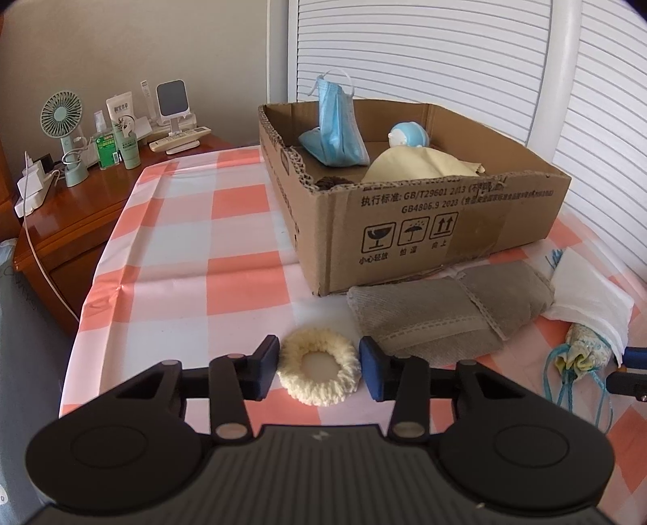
Input: Depth reading at the cream cloth at [417, 170]?
Output: around 268 mm
Input: Hey, which is nearer the camera, the cream fluffy scrunchie at [320, 372] or the surface at [297, 96]?
Output: the cream fluffy scrunchie at [320, 372]
Input: Between the grey folded cloth at [441, 315] and the wooden nightstand at [73, 210], which is at greater depth?
Output: the wooden nightstand
Input: Compute the depth of the blue face mask at [336, 129] in camera coordinates.
Output: around 273 mm
Input: the depth at the cardboard box at [429, 230]?
Output: around 179 mm
Input: is the surface at [398, 199] behind the light-blue toy at [409, 135] depth-wise
Output: no
